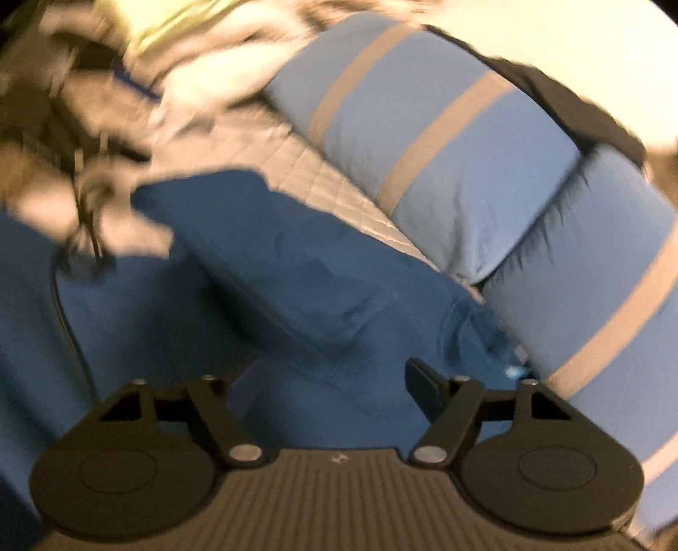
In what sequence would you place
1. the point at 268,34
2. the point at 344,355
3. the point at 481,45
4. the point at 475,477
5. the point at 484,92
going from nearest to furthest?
the point at 475,477, the point at 344,355, the point at 484,92, the point at 268,34, the point at 481,45

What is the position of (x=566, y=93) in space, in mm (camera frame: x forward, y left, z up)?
(363, -401, 339)

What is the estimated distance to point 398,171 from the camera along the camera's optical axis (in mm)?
448

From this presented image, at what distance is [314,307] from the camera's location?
0.25 metres

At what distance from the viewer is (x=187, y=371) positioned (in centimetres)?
17.6

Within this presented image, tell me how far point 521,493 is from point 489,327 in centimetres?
33.9

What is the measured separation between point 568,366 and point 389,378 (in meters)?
0.27

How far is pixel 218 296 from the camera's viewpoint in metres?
0.23

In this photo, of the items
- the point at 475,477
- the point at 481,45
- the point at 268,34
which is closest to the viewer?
the point at 475,477

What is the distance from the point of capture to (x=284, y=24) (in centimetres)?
45.0

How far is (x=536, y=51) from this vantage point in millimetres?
495

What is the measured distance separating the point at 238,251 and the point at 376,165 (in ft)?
0.98

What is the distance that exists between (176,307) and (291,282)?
0.10m

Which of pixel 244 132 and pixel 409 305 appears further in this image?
pixel 244 132

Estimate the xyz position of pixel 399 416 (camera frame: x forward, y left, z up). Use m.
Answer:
(0.236, -0.050, -0.103)

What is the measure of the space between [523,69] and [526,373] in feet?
1.53

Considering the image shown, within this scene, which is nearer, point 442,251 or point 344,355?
point 344,355

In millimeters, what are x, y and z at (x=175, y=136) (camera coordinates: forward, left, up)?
(416, 261, 242)

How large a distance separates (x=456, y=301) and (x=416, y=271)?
0.194 ft

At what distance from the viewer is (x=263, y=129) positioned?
0.54 m

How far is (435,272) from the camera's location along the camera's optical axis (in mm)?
371

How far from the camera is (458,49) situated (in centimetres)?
39.0

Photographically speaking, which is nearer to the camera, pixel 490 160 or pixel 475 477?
pixel 475 477
